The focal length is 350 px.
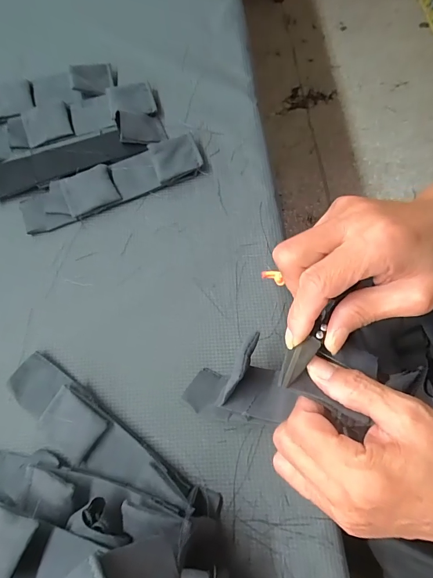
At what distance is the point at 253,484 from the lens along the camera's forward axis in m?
0.290

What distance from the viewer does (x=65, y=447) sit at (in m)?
0.292

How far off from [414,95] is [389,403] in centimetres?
155.4

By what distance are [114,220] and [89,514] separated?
10.38 inches

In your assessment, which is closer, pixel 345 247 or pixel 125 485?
pixel 345 247

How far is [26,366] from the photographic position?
319mm

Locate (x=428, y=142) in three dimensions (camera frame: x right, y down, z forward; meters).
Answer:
(0.771, -0.531, 1.277)

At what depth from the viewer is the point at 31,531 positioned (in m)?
0.237

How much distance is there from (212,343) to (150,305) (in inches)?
2.74

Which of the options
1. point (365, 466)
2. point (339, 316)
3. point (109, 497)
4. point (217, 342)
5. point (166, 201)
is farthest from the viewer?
point (166, 201)

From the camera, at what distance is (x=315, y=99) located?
1.413 meters

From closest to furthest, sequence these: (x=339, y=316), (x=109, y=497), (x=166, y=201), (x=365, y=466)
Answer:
(x=365, y=466), (x=339, y=316), (x=109, y=497), (x=166, y=201)

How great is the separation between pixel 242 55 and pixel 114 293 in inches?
12.91

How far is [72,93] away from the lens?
0.412m

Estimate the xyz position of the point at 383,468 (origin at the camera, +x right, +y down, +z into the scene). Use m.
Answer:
(0.075, 0.080, 0.157)

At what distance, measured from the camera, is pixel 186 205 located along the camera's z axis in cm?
37.2

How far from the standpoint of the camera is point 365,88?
4.518 feet

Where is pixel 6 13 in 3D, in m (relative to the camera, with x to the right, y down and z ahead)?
(-0.314, -0.412, 0.526)

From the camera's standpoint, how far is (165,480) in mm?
272

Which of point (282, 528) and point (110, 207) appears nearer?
point (282, 528)

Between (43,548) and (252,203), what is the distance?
13.23 inches

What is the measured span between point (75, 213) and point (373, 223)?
1.002 feet

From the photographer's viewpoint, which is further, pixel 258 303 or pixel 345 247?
pixel 258 303
